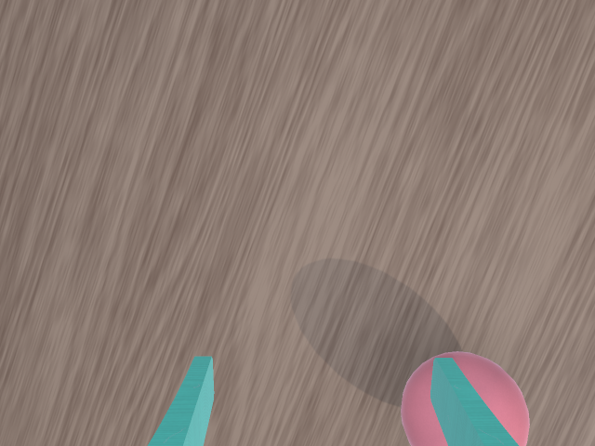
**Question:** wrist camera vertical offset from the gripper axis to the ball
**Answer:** down by 2.3 in

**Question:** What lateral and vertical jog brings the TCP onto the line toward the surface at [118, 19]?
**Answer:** left by 4.4 in / up by 4.8 in

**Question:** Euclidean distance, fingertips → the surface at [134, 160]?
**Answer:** ~7.7 in

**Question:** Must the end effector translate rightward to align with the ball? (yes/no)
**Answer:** yes

